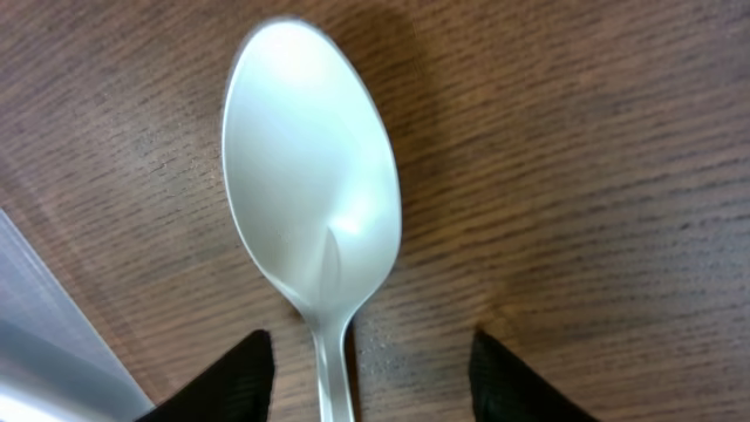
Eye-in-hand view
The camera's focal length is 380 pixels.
**Question:** How far must I translate sideways so my jaws align with the spoon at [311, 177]?
**Answer:** left 0.013 meters

**Question:** Work out how far the spoon is from the camera's viewpoint.
**Answer:** 0.080 meters

**Question:** Report the spoon's offset above or below the gripper's aim line in the gripper's own frame.
**Answer:** up 0.044 meters

